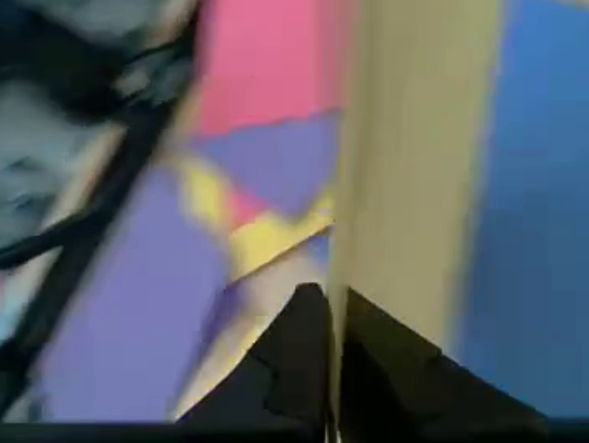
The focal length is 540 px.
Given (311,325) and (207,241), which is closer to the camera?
(311,325)

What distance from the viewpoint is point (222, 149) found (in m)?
0.551

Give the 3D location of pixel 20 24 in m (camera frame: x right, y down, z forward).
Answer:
(-0.273, -0.196, 0.526)

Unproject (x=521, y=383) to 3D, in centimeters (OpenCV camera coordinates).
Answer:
(12.4, 8.8, 29.8)

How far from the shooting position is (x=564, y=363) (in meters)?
0.286

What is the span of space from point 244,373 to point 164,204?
21.44 inches

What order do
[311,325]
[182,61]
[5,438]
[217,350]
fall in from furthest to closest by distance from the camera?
[182,61], [217,350], [311,325], [5,438]

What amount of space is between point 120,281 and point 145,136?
0.179 metres

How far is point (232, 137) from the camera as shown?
0.545m

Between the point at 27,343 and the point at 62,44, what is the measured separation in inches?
15.14

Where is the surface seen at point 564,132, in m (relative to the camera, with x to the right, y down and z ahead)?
(0.159, -0.052, 0.321)

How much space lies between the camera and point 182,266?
21.08 inches

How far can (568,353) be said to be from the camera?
28.6cm

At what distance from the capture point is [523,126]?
1.115 feet

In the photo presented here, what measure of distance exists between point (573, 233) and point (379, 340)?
265 mm

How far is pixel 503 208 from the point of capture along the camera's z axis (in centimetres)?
33.3

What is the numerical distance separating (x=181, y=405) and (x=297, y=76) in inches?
12.48

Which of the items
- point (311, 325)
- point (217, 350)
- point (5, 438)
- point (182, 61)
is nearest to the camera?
point (5, 438)

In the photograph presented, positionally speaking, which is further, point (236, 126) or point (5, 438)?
point (236, 126)

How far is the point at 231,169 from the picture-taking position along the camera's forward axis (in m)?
0.531

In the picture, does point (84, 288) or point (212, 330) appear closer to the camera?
point (212, 330)

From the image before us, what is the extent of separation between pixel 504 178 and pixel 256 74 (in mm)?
297

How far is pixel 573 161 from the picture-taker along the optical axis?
31.3cm
